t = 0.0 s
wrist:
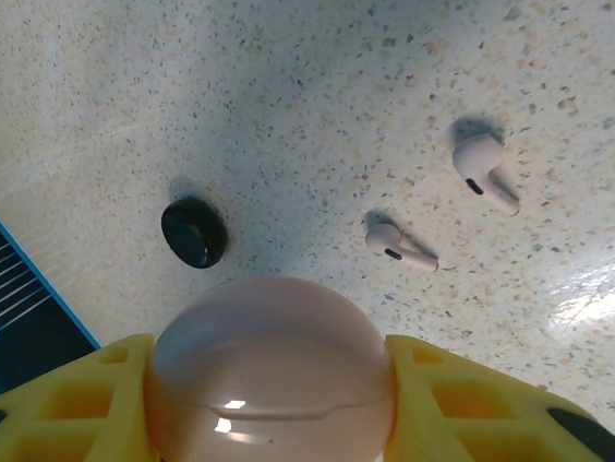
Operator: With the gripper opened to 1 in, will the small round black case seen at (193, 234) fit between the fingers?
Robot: no
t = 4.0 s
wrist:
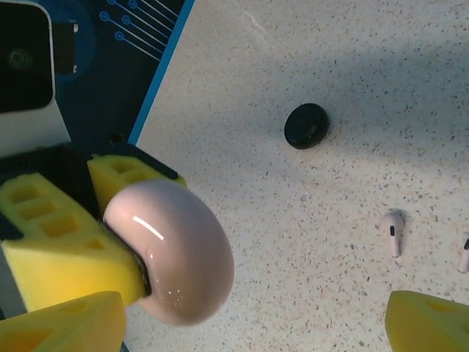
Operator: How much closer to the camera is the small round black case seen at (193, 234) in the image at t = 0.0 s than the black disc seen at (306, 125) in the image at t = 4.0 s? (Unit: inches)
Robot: 2.4 in
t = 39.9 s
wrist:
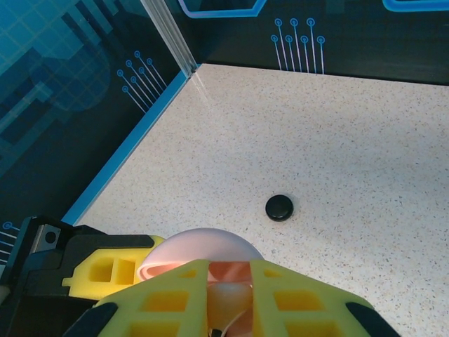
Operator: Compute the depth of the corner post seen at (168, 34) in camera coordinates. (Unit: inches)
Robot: 30.8 in
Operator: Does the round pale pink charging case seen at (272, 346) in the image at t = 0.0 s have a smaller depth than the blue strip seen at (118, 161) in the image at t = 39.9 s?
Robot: yes
